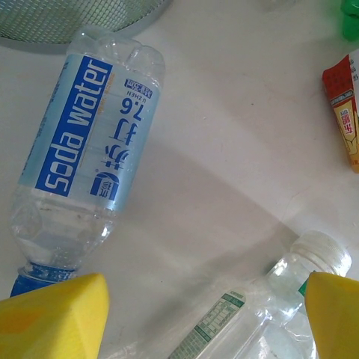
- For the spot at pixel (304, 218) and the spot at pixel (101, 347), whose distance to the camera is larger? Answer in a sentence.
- The spot at pixel (304, 218) is more distant.
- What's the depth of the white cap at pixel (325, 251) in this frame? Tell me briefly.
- Estimated at 197 millimetres.
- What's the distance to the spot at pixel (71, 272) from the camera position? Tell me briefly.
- Close to 170 millimetres.
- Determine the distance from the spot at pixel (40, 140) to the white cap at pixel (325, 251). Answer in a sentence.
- That's roughly 190 millimetres.
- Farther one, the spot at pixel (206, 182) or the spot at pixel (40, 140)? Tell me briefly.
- The spot at pixel (206, 182), I'd say.
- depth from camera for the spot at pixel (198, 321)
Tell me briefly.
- Estimated at 212 millimetres.
